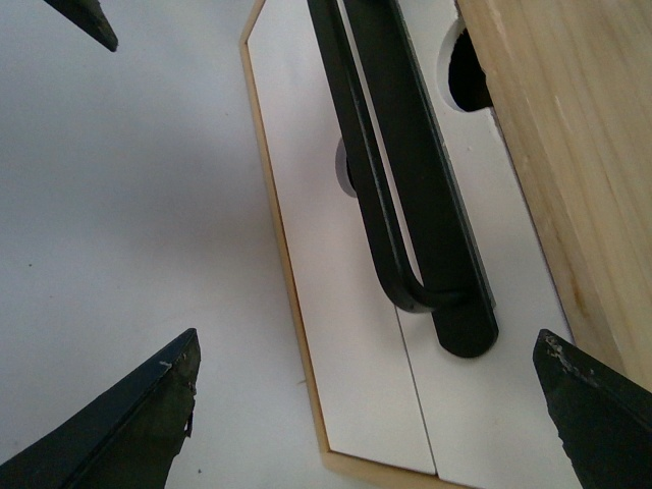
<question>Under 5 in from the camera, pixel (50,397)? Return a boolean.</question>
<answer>false</answer>
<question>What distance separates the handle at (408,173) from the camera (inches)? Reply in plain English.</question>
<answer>Its depth is about 6.5 in.</answer>
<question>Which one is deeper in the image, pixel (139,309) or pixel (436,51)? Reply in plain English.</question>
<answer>Pixel (139,309) is deeper.</answer>
